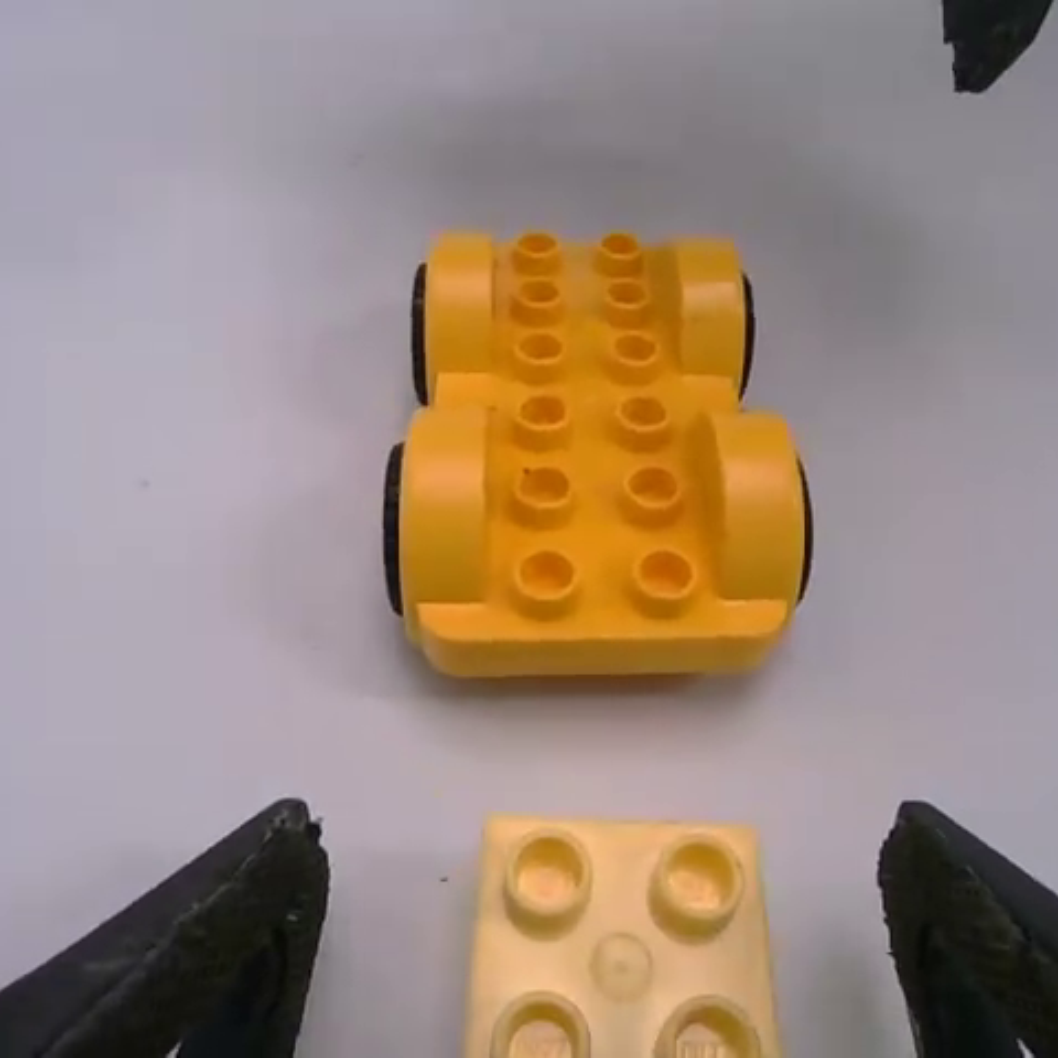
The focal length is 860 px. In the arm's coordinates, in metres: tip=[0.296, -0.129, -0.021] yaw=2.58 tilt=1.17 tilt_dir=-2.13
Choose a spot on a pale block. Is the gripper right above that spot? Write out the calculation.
Pale block: pixel (624, 940)
Where the gripper would land: (598, 859)
Offset right in the picture ~ 0.003 m
Offset up in the picture ~ -0.009 m
Picture right, in the arm's axes = (cos(yaw), sin(yaw)) = (cos(2.58), sin(2.58)) = (-0.846, 0.533)
Picture up, in the arm's axes = (-sin(yaw), cos(yaw)) = (-0.533, -0.846)
Move = offset right * picture right + offset up * picture up = 0.003 * (-0.846, 0.533) + (-0.009) * (-0.533, -0.846) = (0.002, 0.009) m
Goal = tip + move = (0.296, -0.129) + (0.002, 0.009) = (0.298, -0.120) m
Length of the move = sqrt(0.002**2 + 0.009**2) = 0.009 m
Lined up (within 0.02 m)? 0.009 < 0.02, so yes
